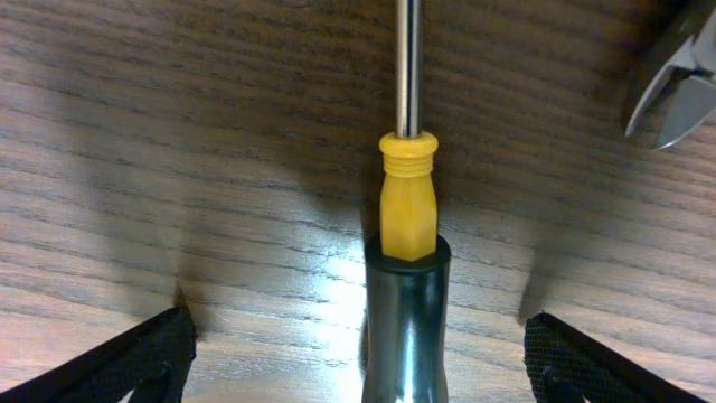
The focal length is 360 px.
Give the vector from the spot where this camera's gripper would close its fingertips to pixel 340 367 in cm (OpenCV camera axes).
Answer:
(-0.5, 1.4, 1.0)

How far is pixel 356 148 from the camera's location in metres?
0.08

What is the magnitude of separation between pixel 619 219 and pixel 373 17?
0.07m

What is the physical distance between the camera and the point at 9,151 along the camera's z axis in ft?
0.25

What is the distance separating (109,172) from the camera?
7.8 cm

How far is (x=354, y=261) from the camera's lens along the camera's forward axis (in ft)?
0.29

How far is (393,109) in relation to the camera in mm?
74

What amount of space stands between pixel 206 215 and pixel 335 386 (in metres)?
0.07

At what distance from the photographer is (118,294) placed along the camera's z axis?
0.09m

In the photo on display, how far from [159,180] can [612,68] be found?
0.10 meters

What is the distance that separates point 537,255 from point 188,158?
0.09 metres

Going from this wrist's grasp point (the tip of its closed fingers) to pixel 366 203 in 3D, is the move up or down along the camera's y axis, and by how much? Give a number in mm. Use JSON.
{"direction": "up", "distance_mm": 34}

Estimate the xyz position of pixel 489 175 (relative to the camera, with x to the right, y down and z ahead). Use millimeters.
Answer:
(29, -6, 81)

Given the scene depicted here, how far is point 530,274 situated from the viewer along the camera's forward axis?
93 millimetres

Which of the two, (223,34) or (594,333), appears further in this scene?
(594,333)

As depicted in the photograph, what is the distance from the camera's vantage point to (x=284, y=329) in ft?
0.32

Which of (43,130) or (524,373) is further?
(524,373)

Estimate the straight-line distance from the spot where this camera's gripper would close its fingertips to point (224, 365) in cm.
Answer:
4.1

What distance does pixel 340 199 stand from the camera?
83 mm

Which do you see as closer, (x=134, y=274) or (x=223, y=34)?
(x=223, y=34)

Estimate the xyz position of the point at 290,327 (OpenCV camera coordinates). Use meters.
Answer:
(-0.019, 0.034, 0.098)

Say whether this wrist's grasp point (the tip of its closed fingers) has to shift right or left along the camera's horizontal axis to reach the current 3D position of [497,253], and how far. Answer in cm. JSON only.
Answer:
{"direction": "right", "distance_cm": 3.5}

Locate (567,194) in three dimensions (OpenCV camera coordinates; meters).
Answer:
(0.048, -0.002, 0.084)

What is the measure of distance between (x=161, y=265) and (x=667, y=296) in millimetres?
133

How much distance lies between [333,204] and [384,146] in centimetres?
2.2
